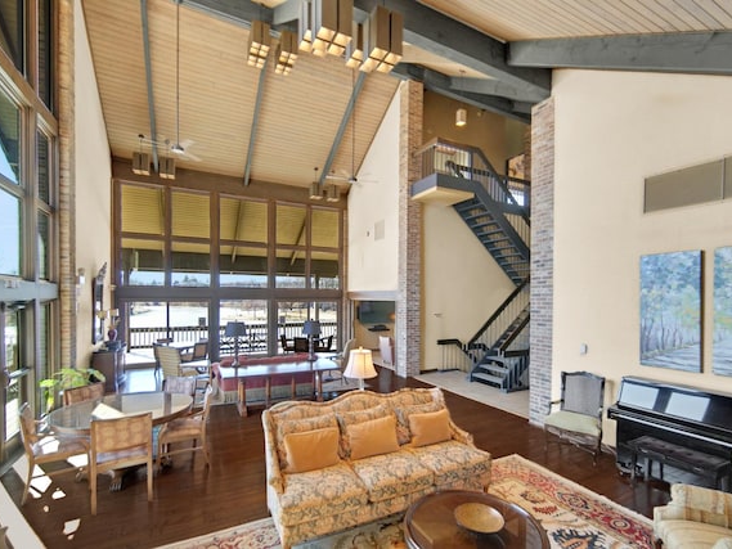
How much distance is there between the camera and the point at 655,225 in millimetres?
4177

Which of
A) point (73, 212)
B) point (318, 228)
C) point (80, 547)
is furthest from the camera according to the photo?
point (318, 228)

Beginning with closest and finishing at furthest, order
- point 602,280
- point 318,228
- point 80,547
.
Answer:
1. point 80,547
2. point 602,280
3. point 318,228

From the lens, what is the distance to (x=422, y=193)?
8.21m

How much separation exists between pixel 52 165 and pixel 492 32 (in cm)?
681

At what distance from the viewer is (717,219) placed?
365 centimetres

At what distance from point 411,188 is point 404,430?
614 cm

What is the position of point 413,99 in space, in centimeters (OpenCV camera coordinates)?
(116, -422, 877)

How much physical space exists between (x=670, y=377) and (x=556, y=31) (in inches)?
172

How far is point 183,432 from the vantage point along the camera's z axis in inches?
164

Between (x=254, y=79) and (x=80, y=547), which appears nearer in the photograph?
(x=80, y=547)

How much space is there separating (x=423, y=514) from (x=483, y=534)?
417mm

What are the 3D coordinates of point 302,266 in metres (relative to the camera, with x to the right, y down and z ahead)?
(-1.94, -0.24, 11.42)

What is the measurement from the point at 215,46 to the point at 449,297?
7638 millimetres

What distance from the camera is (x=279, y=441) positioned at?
3.30 meters

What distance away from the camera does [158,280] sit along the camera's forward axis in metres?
9.78

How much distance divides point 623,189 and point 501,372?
4.57m

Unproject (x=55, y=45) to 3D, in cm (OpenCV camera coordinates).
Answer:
(-462, -342, 557)

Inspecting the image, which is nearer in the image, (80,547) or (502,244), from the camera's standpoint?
(80,547)

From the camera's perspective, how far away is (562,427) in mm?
4539

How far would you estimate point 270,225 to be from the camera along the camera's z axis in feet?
36.1

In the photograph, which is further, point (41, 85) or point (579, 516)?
point (41, 85)

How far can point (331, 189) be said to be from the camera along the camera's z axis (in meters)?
10.0
